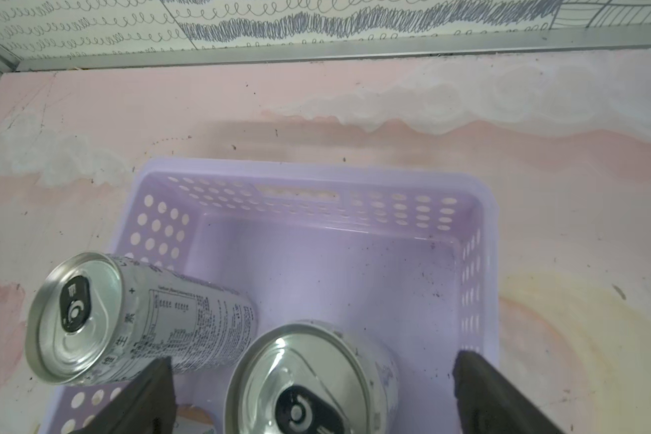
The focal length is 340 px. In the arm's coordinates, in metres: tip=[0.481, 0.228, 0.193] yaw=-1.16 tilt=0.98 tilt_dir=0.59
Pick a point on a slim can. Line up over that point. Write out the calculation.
Slim can: pixel (118, 314)
Spot straight below the gripper: (332, 373)
Error right in the image ≈ -0.097 m
Error up in the image ≈ 0.021 m
Image right, in the arm's axes = (cos(yaw), sin(yaw)) = (cos(-1.16), sin(-1.16)) = (0.399, -0.917)
Image up, in the arm's axes = (-sin(yaw), cos(yaw)) = (0.917, 0.399)
Move = error right × image right + error up × image up = -0.097 × (0.399, -0.917) + 0.021 × (0.917, 0.399) = (-0.019, 0.097) m
New position = tip + move = (0.481, 0.228) + (-0.019, 0.097) = (0.462, 0.325) m
Length of the move = √((-0.019)² + 0.097²) = 0.099 m
Already lined up (within 0.02 m)? 0.099 ≥ 0.02, so no
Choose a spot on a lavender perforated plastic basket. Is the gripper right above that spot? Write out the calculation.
Lavender perforated plastic basket: pixel (364, 249)
Spot straight below the gripper: (332, 373)
Error right in the image ≈ -0.001 m
Error up in the image ≈ 0.085 m
Image right, in the arm's axes = (cos(yaw), sin(yaw)) = (cos(-1.16), sin(-1.16)) = (0.399, -0.917)
Image up, in the arm's axes = (-sin(yaw), cos(yaw)) = (0.917, 0.399)
Move = error right × image right + error up × image up = -0.001 × (0.399, -0.917) + 0.085 × (0.917, 0.399) = (0.078, 0.035) m
New position = tip + move = (0.481, 0.228) + (0.078, 0.035) = (0.559, 0.263) m
Length of the move = √(0.078² + 0.035²) = 0.085 m
Lined up (within 0.02 m)? 0.085 ≥ 0.02, so no
